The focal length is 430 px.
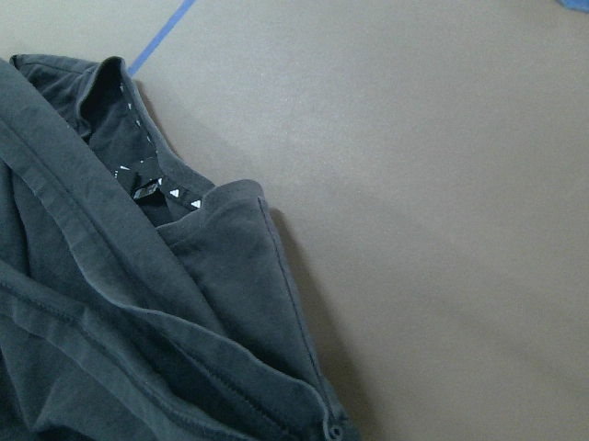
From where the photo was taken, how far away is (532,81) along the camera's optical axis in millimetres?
235

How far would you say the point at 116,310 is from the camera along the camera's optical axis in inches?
9.82

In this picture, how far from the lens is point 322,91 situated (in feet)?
0.929

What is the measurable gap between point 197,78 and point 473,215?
226 millimetres

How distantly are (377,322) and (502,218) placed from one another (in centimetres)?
8.4

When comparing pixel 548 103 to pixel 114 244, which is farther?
pixel 114 244

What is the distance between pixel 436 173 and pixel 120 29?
0.313m

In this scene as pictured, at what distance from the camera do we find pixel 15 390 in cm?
26.4

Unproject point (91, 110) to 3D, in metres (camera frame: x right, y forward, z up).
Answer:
(-0.167, 0.349, 0.089)

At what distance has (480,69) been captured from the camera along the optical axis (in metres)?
0.248

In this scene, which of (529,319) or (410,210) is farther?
(410,210)

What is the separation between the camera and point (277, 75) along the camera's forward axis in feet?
0.988

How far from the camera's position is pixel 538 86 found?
232mm

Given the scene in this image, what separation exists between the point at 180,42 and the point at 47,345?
0.808 ft

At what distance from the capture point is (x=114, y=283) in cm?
25.1

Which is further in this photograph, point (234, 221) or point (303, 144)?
point (303, 144)

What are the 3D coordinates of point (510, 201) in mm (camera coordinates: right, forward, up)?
(111, 220, 9)

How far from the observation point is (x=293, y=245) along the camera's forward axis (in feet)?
0.839

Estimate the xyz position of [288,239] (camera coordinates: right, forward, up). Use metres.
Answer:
(-0.004, 0.258, -0.012)

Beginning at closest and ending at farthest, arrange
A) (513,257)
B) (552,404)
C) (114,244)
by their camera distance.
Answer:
(552,404), (513,257), (114,244)

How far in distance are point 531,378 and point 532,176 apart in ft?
0.325

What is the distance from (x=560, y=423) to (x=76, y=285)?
0.276 meters

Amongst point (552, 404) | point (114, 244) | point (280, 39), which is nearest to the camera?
point (552, 404)
